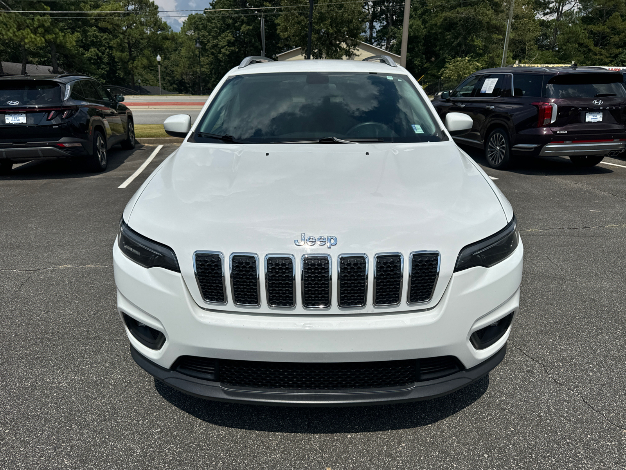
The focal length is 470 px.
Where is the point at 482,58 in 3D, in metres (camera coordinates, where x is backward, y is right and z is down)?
(-54.81, 19.91, -20.64)

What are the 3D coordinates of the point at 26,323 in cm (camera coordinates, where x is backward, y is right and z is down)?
(-329, -202, 62)

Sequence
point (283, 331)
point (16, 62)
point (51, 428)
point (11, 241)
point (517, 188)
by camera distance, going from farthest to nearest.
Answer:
point (16, 62) → point (517, 188) → point (11, 241) → point (51, 428) → point (283, 331)

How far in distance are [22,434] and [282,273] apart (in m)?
1.54

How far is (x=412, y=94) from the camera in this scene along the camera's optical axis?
357cm

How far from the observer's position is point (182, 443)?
2.19 m

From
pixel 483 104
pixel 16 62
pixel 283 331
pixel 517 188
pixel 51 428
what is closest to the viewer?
pixel 283 331

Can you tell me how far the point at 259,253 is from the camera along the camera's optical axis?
6.28 ft

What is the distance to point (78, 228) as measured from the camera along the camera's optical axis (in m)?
5.40

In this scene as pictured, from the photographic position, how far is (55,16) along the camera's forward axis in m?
40.4

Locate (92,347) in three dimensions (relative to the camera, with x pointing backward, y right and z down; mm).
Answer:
(-2984, -1406, 715)

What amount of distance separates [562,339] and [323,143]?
203cm

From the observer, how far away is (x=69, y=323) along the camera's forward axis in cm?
328

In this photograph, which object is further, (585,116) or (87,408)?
(585,116)

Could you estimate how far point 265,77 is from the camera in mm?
3678

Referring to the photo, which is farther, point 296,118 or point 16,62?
point 16,62

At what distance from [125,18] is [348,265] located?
69123 millimetres

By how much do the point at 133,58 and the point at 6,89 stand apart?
2490 inches

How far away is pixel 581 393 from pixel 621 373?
38cm

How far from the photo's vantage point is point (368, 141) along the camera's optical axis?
310 centimetres

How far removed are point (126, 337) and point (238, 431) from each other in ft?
3.99

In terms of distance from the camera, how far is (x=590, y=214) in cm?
603

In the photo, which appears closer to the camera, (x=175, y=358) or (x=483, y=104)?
(x=175, y=358)
